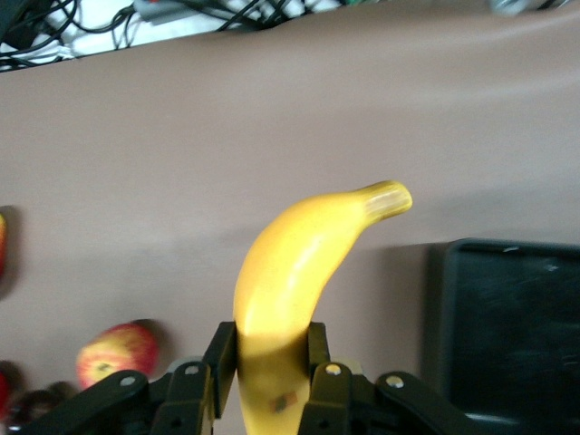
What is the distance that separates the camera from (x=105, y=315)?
0.421 meters

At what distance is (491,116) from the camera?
1.241 ft

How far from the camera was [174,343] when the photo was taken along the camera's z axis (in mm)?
412

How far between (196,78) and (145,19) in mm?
93

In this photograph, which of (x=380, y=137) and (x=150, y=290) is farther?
(x=150, y=290)

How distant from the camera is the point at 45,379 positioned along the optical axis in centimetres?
42.9

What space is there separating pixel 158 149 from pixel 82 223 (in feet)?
0.427

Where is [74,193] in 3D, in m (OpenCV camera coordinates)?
(-0.268, -0.034, 0.428)

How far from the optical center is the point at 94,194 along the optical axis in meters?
0.425

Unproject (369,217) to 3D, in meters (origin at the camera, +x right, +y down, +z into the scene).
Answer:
(0.035, -0.002, 0.160)

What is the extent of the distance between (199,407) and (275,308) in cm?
5.9

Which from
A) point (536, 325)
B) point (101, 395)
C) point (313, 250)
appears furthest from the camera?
point (536, 325)

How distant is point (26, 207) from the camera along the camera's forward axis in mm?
434

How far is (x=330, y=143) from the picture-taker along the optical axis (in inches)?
15.58

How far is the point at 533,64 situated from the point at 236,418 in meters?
0.512

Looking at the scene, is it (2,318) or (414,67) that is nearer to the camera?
(414,67)

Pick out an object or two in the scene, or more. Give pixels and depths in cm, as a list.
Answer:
- banana [300,263]: 15.0 cm
- box [507,318]: 37.1 cm
- apple [116,352]: 35.7 cm

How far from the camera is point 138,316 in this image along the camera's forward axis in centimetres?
41.7
